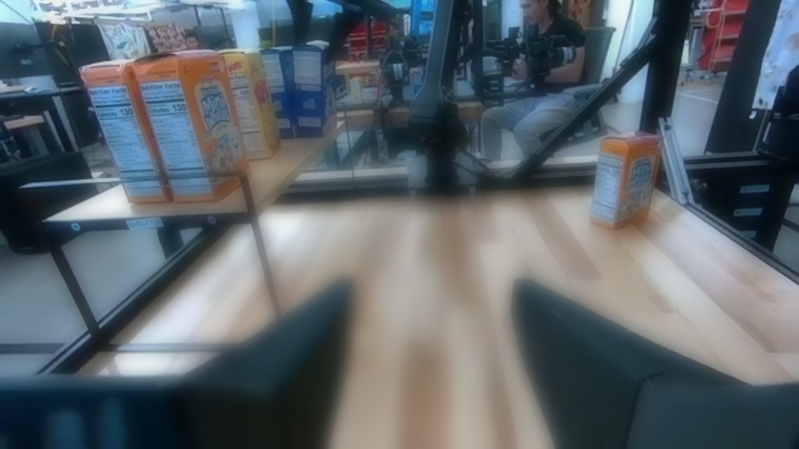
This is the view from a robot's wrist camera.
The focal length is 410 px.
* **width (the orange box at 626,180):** 8.3 centimeters
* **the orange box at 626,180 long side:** 13.0 centimeters
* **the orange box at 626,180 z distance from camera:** 52.7 centimeters
